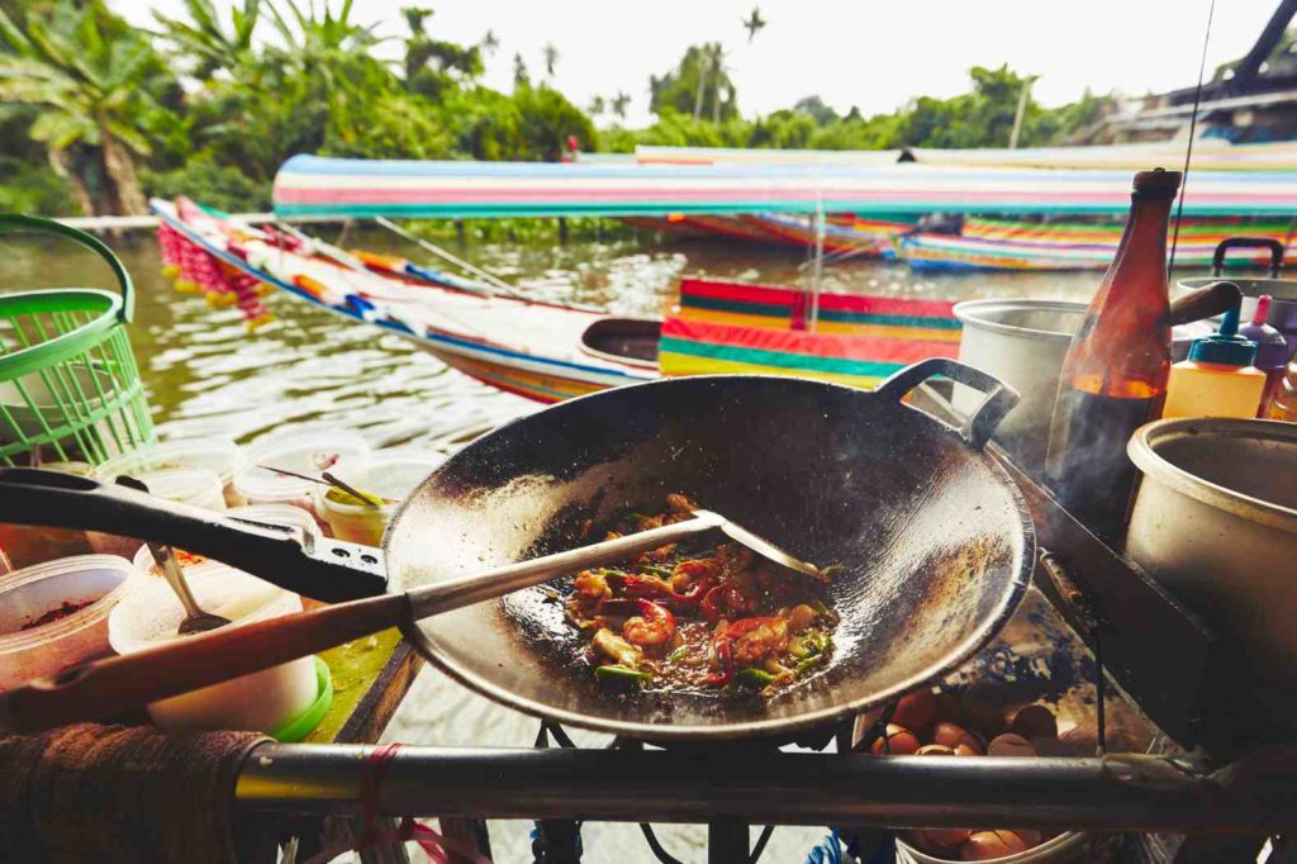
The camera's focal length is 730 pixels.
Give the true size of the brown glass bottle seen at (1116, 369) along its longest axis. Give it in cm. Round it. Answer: Estimated 28 cm.
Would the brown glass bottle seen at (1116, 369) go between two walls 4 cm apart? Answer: No
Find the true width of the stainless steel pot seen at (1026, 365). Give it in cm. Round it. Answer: That'd be about 19 cm.
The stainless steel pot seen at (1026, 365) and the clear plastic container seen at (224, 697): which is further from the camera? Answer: The stainless steel pot is the farther one.
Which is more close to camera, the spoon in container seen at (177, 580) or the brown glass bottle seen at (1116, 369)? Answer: Should be the spoon in container.
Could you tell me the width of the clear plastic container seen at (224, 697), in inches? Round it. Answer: Just about 5 in.
